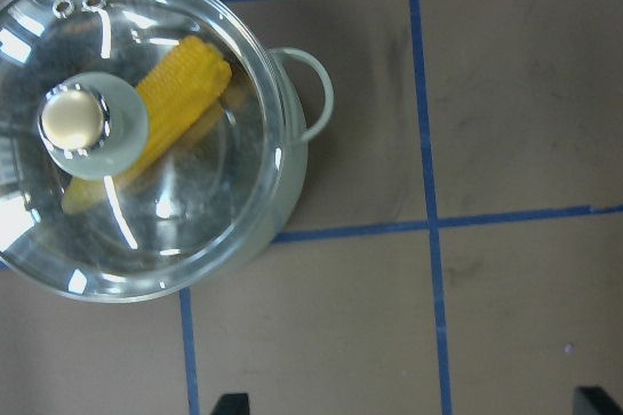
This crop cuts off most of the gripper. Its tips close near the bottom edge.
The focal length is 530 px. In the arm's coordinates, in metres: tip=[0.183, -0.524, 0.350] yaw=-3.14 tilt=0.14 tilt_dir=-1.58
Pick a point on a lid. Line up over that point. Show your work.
Lid: pixel (143, 117)
Going straight down, the gripper lands at: (382, 282)
Offset right in the picture ≈ -0.157 m
Offset up in the picture ≈ 0.125 m
Picture right, in the arm's axes = (cos(yaw), sin(yaw)) = (cos(-3.14), sin(-3.14)) = (-1.000, -0.002)
Picture up, in the arm's axes = (-sin(yaw), cos(yaw)) = (0.002, -1.000)
Move = offset right * picture right + offset up * picture up = -0.157 * (-1.000, -0.002) + 0.125 * (0.002, -1.000) = (0.157, -0.125) m
Target = tip + move = (0.183, -0.524) + (0.157, -0.125) = (0.340, -0.649) m
Distance to move = sqrt(0.157^2 + (-0.125)^2) = 0.201 m
Already lined up (within 0.02 m)? 0.201 >= 0.02, so no
